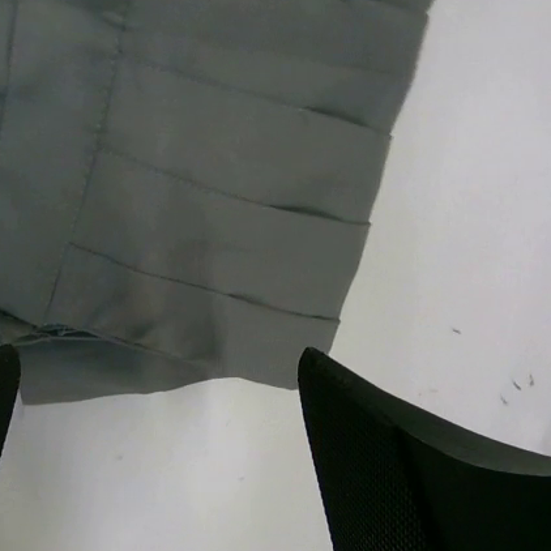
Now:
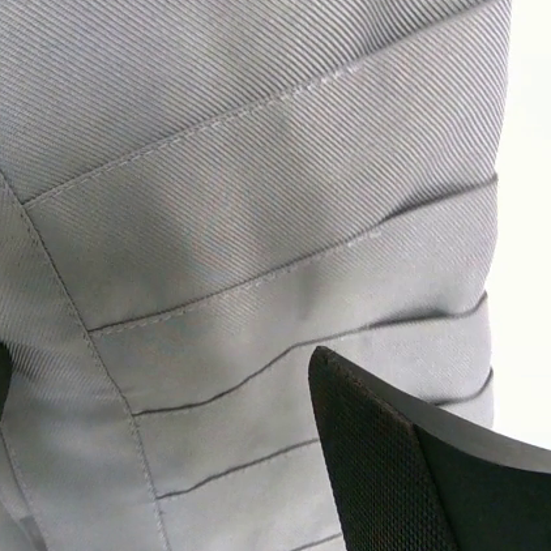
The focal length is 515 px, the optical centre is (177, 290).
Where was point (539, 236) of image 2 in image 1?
out of view
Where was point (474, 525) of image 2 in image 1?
on the gripper
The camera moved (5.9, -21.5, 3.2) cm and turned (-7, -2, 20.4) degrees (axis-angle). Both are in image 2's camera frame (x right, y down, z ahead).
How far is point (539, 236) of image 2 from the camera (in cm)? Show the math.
Same point in image 1: out of view, so can't triangulate
Depth by eye ≈ 19.9 cm
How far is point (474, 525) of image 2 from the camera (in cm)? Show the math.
Same point in image 1: it moves with the camera, so can't triangulate
Depth by eye ≈ 6.5 cm
